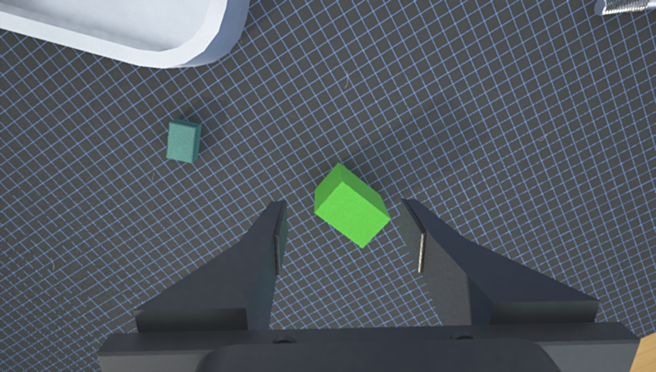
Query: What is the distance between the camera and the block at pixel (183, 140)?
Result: 240 millimeters
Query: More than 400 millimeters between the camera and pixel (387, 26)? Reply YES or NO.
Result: NO
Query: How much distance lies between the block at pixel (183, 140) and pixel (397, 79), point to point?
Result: 151 millimeters
